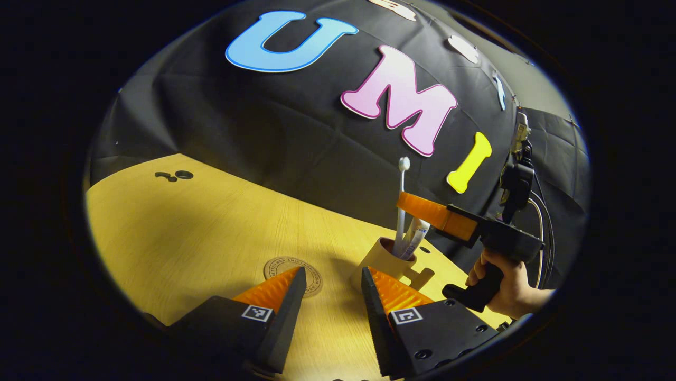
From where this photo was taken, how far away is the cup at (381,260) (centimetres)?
Somewhere near 22.6 centimetres.
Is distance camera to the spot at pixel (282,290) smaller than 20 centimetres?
Yes.
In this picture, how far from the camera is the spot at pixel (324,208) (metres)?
It's roughly 0.541 metres from the lens.
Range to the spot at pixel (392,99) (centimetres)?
Maybe 38.2 centimetres.
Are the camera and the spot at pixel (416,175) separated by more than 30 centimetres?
Yes.
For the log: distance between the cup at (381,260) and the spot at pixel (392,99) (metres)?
Looks like 0.448 metres.
